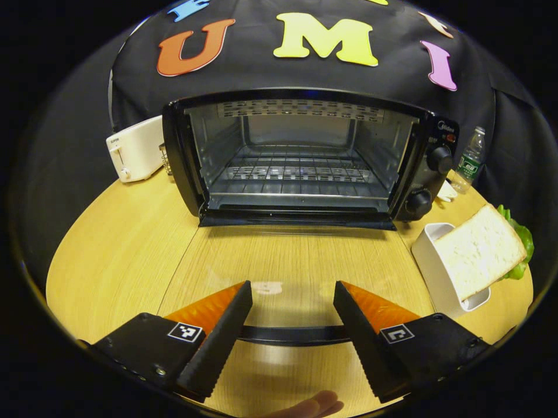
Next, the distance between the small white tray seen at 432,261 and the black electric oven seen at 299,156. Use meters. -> 0.297 m
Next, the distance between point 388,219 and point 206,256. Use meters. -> 0.241 m
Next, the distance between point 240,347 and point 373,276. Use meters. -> 0.169 m
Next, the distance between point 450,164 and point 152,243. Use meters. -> 0.407 m
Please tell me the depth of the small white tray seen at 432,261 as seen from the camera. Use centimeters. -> 15.0 cm
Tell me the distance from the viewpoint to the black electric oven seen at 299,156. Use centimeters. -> 34.1 cm
